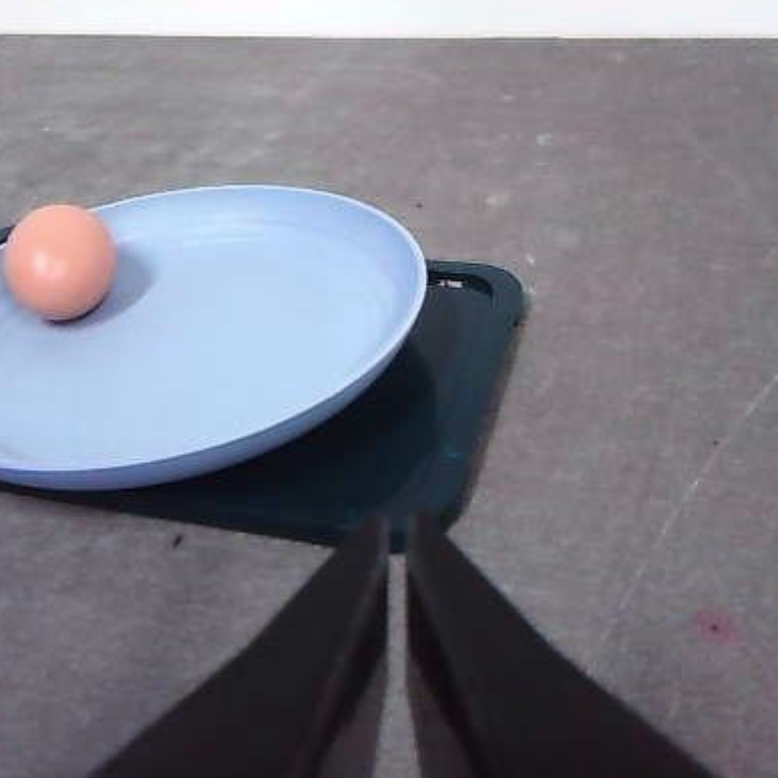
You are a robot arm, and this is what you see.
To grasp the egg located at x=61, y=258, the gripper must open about 4 cm.
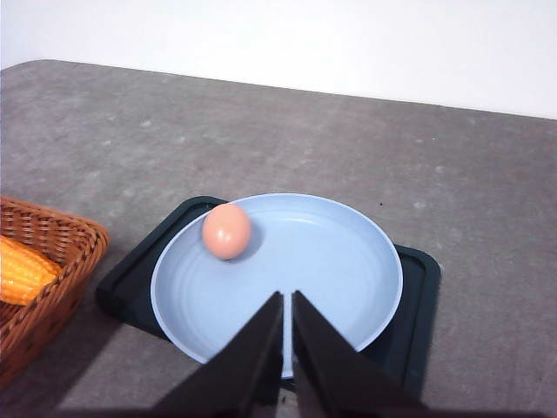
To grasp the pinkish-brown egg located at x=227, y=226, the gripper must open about 4 cm.
